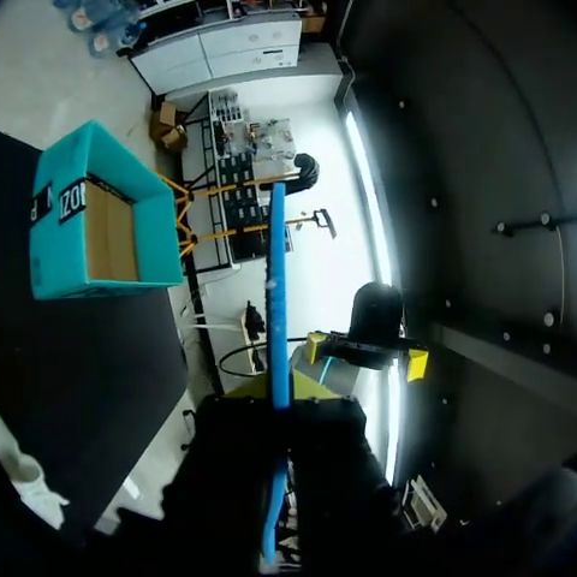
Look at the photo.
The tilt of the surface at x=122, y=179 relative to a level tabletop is 90°.
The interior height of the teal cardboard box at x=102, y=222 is 6 in.
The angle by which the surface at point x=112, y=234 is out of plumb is 89°.
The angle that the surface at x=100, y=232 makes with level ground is 1°.
